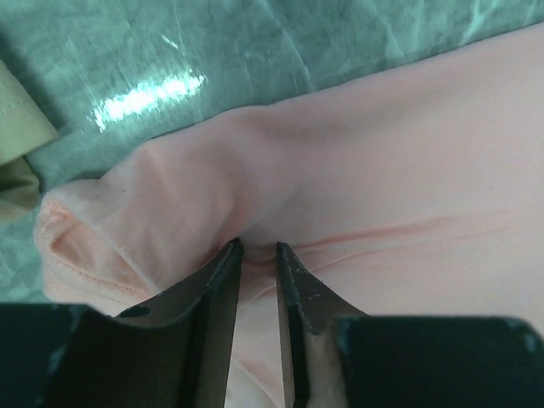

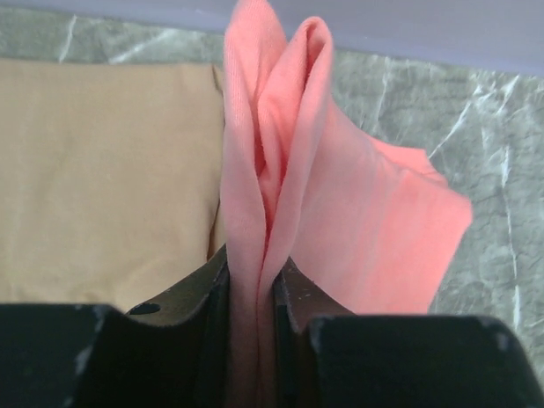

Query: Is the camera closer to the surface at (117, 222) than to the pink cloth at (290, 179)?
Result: No.
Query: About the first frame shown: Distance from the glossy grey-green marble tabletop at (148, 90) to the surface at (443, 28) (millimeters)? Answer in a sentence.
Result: The distance of the surface at (443, 28) from the glossy grey-green marble tabletop at (148, 90) is about 113 millimeters.
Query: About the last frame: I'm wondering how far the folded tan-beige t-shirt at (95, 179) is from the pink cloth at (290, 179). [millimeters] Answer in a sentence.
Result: Between the pink cloth at (290, 179) and the folded tan-beige t-shirt at (95, 179), the distance is 146 millimeters.
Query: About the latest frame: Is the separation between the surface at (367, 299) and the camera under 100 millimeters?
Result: No.
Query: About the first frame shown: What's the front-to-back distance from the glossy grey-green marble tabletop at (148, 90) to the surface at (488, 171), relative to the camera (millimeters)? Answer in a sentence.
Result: The distance from the camera to the surface at (488, 171) minus the distance to the glossy grey-green marble tabletop at (148, 90) comes out to 23 millimeters.
